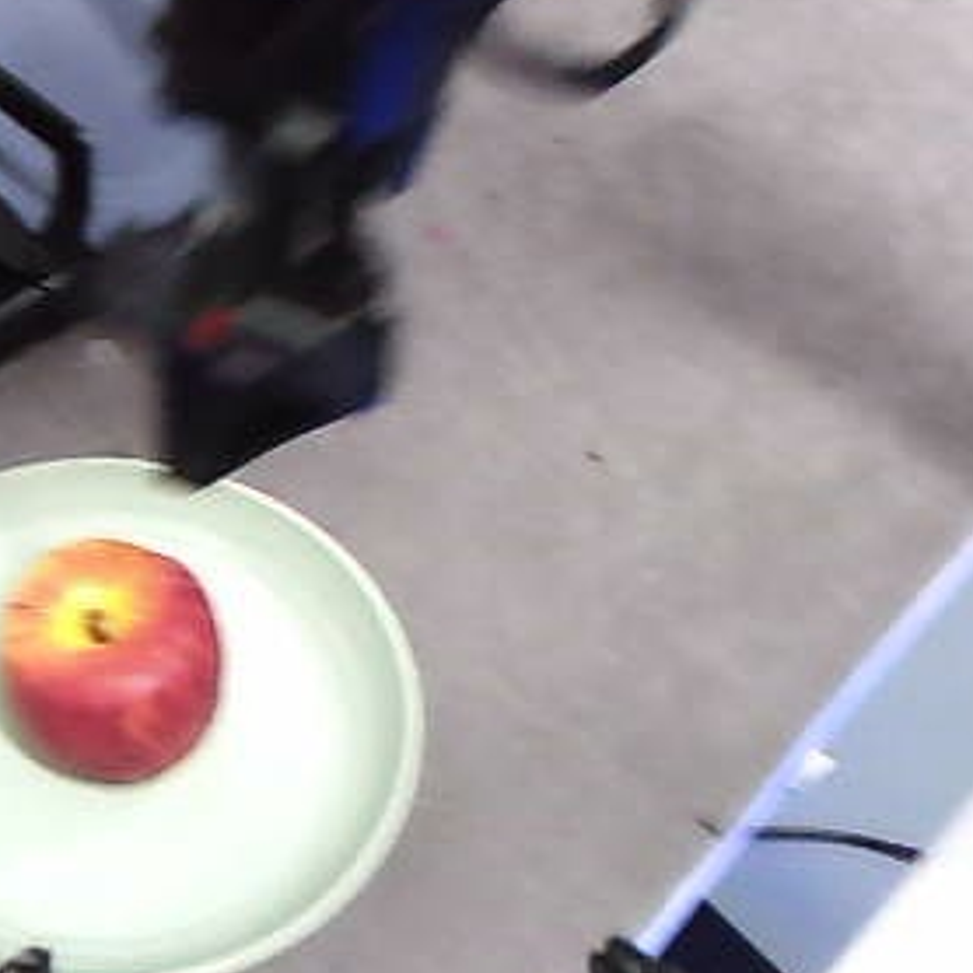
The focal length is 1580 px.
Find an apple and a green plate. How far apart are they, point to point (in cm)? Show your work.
Apple: pixel (110, 649), depth ≈ 48.0 cm
Green plate: pixel (166, 883), depth ≈ 49.7 cm
Gap in the image plane ≈ 7.5 cm
Depth gap = 49.7 - 48.0 = 1.7 cm
Distance = √(gap in the image plane² + depth gap²) = √(7.5² + 1.7²) = 7.7 cm
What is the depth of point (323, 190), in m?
0.363
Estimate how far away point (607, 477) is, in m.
0.604
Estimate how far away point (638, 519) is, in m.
0.594
